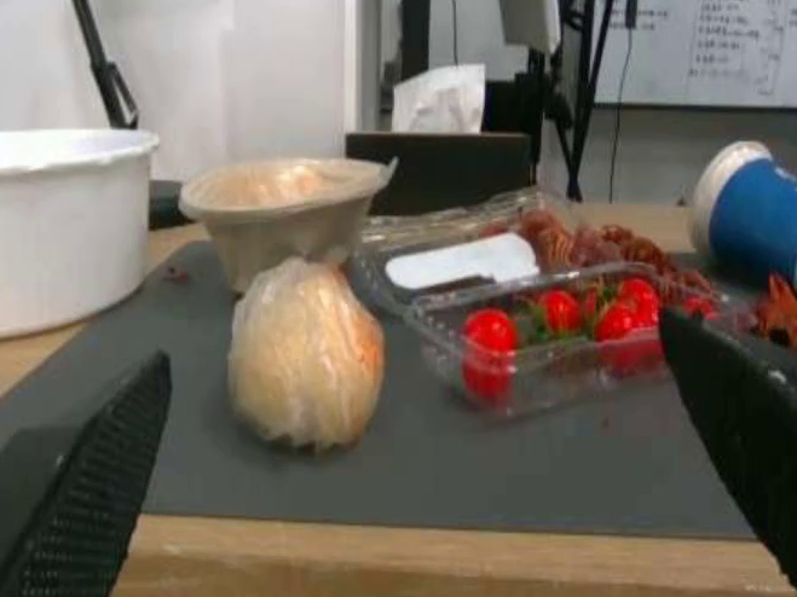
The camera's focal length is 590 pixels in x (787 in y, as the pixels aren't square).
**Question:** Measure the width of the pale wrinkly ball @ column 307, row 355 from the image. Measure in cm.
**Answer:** About 7.3cm.

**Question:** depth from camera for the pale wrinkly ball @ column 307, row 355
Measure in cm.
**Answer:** It's about 26.6cm away.

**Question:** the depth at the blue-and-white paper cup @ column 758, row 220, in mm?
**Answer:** Approximately 488mm.

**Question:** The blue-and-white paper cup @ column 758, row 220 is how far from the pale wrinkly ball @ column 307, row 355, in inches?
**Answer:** About 16.8in.

